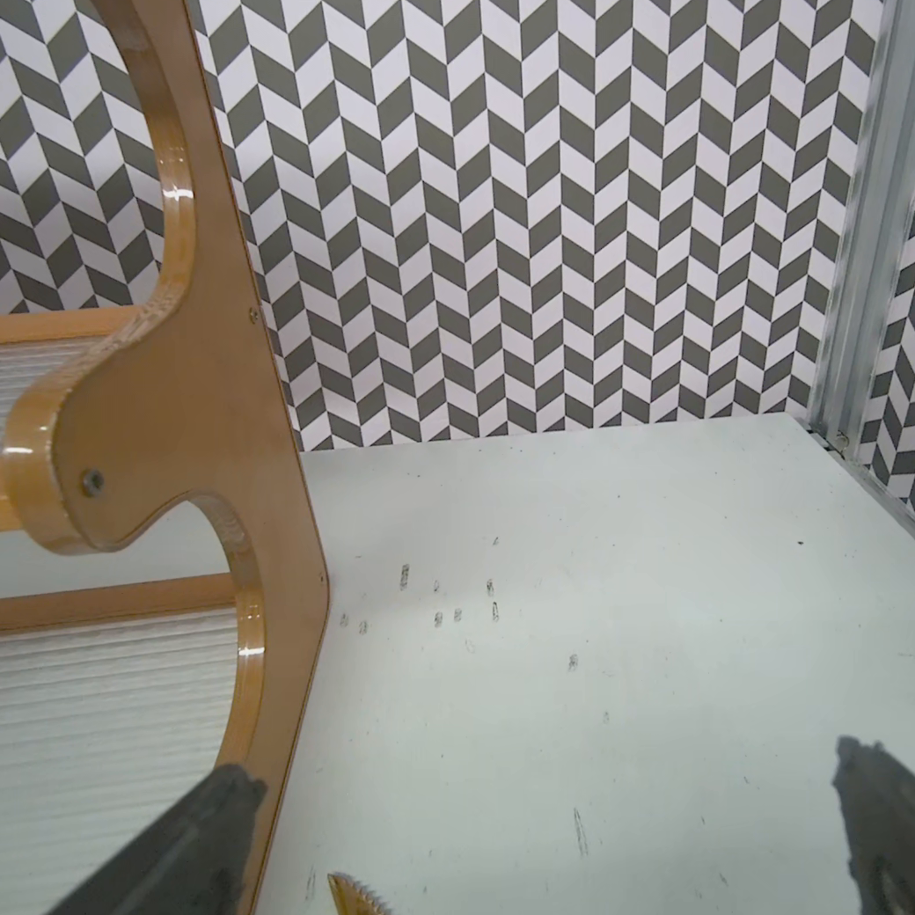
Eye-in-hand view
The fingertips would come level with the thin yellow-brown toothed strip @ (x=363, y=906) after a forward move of 53 millimeters.
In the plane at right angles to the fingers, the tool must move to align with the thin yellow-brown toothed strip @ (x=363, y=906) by 55 millimeters to the left and 141 millimeters down.
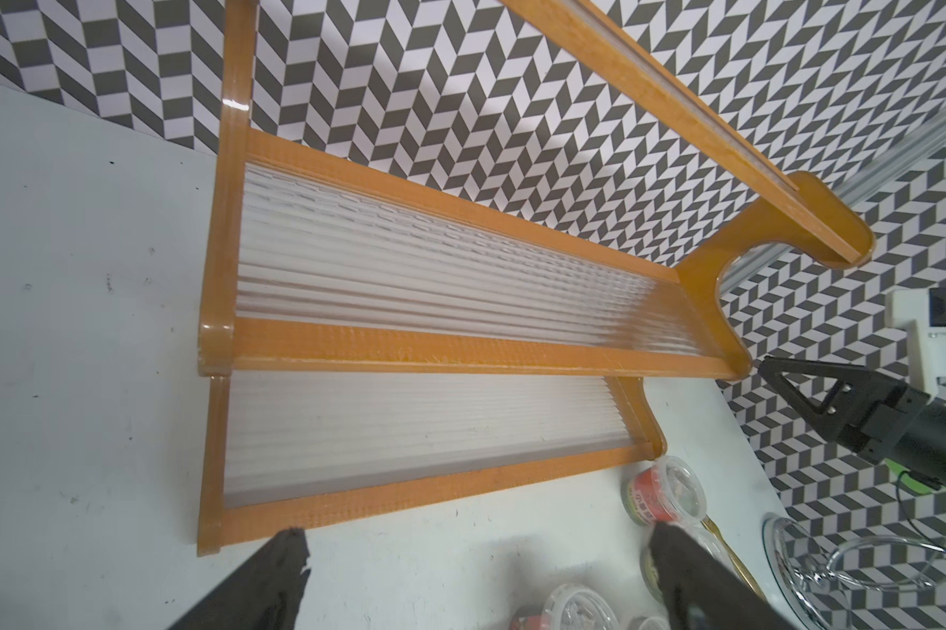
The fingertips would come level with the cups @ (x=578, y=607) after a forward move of 94 millimeters.
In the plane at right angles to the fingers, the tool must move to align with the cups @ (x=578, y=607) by 90 millimeters to the right and 212 millimeters down.
